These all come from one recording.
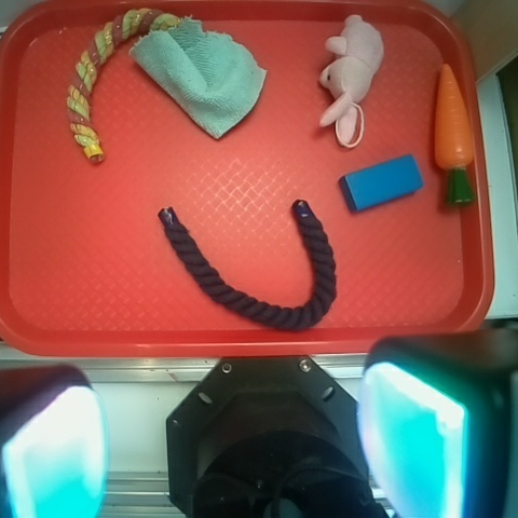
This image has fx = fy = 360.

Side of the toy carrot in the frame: right.
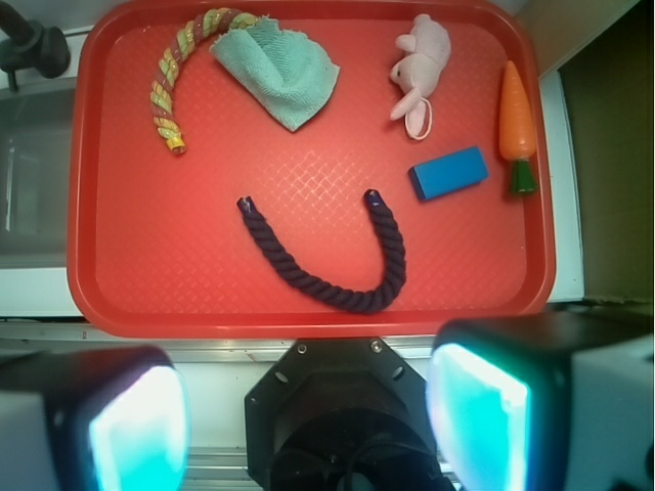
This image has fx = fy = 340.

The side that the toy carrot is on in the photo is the right.
